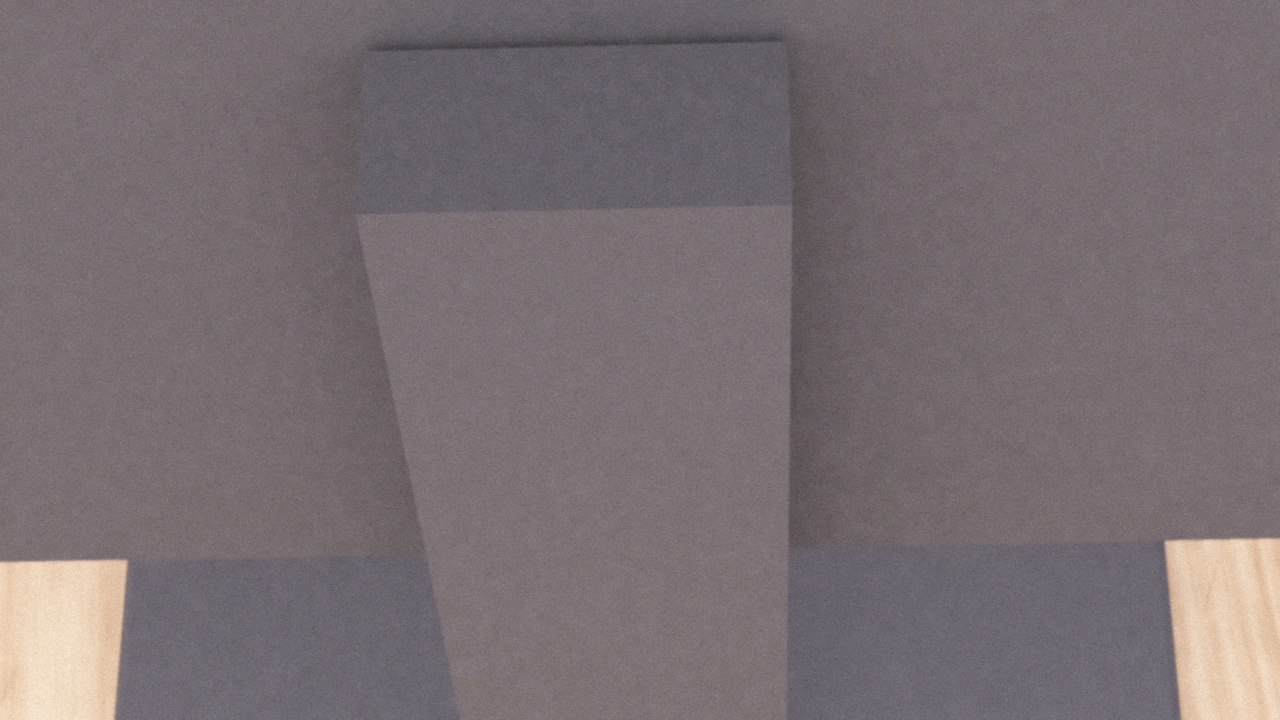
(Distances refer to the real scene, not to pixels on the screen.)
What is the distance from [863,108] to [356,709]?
0.27m

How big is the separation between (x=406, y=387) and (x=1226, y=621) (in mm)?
287

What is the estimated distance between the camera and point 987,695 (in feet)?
2.18

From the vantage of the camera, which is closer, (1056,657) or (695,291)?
(695,291)

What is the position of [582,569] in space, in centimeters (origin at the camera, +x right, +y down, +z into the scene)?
(-0.9, 3.2, 49.7)

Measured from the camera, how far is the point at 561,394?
1.473 ft

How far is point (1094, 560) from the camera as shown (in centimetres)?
67.9

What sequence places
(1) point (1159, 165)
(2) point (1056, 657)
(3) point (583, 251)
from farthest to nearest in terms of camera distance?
1. (2) point (1056, 657)
2. (1) point (1159, 165)
3. (3) point (583, 251)

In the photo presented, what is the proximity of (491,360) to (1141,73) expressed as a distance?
9.5 cm

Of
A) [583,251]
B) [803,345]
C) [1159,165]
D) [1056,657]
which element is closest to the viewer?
[583,251]

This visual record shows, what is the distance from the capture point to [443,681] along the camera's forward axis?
26.41 inches

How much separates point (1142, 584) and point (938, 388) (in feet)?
0.62

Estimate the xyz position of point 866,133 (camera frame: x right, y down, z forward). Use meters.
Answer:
(0.031, -0.031, 0.440)

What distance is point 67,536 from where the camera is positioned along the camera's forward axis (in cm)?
54.6

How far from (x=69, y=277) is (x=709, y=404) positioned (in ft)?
0.32

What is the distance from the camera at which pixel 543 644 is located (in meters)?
0.52

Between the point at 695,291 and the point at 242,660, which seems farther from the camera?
the point at 242,660

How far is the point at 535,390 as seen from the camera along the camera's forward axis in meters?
0.45

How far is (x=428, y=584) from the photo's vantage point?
0.68 metres

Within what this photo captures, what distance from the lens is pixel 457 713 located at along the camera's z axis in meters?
0.67

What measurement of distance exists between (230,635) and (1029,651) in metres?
0.17

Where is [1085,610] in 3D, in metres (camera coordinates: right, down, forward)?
(0.093, 0.052, 0.674)
